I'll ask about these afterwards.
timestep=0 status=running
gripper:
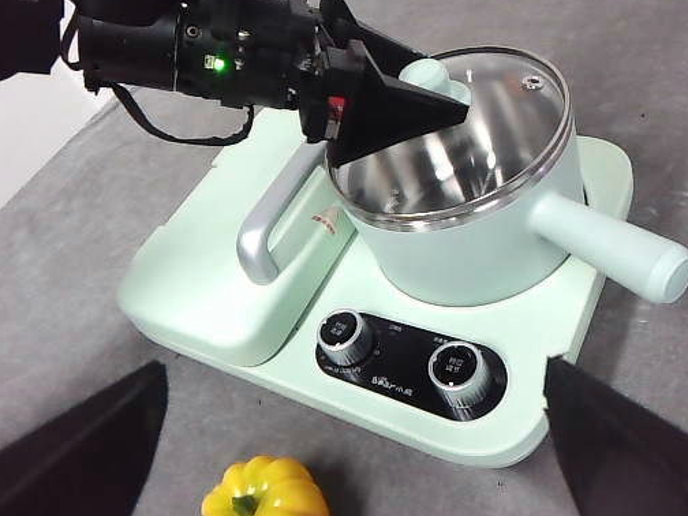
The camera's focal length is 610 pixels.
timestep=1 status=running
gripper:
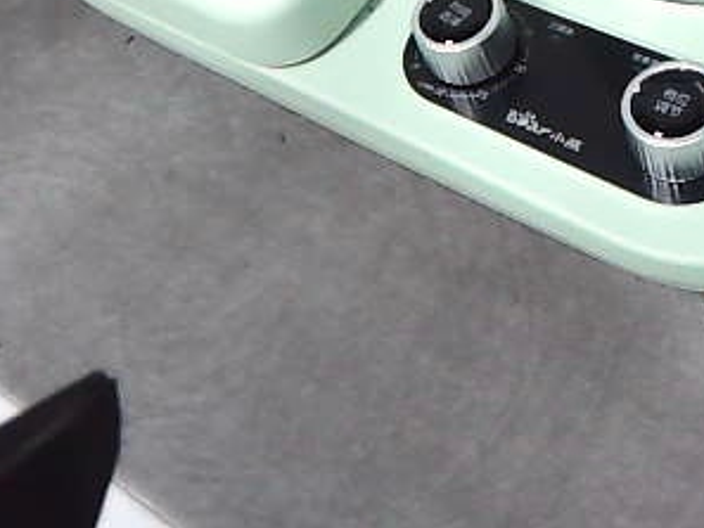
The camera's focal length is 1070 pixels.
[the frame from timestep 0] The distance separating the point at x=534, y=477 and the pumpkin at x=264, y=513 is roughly 0.162 m.
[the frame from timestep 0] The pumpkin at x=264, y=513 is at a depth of 0.373 m.
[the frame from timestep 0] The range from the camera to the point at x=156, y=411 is 0.118 m.
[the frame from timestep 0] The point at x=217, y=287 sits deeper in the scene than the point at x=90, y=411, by 0.361 m.
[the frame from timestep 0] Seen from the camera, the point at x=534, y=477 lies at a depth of 0.373 m.
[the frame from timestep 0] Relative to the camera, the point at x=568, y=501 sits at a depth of 0.358 m.
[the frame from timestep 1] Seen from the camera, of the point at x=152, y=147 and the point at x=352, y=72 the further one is the point at x=152, y=147.
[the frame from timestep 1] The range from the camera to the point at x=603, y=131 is 0.336 m.
